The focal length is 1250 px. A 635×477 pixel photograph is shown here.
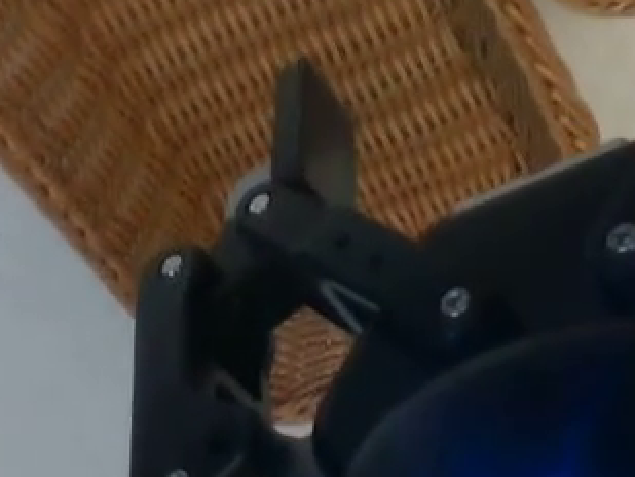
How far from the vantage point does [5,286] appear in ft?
1.933

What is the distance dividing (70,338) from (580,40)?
0.928ft

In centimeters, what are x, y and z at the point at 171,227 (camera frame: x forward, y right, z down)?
(52.3, -6.1, -0.5)

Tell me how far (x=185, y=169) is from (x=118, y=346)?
0.129 m

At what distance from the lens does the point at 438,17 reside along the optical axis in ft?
1.569

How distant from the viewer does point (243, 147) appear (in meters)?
0.521

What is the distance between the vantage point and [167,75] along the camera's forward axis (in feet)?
1.628

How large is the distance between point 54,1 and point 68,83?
0.031 meters

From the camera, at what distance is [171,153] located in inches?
20.47

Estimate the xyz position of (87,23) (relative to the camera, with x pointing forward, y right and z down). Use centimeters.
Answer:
(48.0, -8.8, -8.3)

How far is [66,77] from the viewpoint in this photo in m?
0.476

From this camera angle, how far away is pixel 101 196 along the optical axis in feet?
1.605

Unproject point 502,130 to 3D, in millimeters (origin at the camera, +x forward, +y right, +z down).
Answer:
(516, 77, -45)

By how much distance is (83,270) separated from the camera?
583 millimetres

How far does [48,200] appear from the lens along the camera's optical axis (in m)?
0.472
